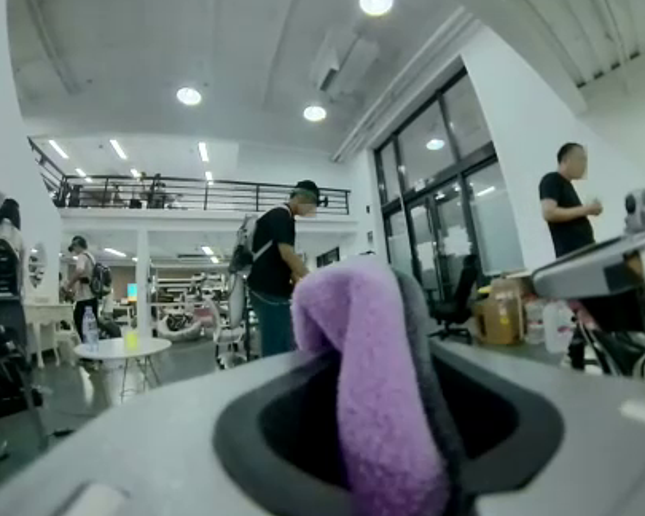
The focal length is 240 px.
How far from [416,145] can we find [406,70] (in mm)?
1620

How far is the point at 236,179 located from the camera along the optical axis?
6031 millimetres

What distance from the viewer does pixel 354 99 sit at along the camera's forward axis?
5.277 m

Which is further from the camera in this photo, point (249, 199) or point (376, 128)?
point (249, 199)

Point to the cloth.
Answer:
[370, 413]

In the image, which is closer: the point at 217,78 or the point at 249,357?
the point at 249,357

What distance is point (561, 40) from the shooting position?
2.770 feet

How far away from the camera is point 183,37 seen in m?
3.555

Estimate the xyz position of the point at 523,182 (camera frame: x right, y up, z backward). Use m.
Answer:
(2.484, 0.908, -2.238)

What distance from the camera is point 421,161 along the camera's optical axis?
4475 millimetres

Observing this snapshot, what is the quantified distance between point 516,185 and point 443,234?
5.991 ft

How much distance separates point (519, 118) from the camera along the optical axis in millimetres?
2097

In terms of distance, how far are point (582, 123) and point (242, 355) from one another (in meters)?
4.909

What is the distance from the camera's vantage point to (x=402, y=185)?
5.051 m

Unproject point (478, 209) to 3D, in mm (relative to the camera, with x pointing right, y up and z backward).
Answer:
(2527, 758, -3319)

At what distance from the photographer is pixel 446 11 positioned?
256.9 cm

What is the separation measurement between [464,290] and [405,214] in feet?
9.332

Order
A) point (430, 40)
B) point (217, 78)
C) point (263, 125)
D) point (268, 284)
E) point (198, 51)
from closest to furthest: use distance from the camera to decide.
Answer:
point (268, 284) < point (430, 40) < point (198, 51) < point (217, 78) < point (263, 125)
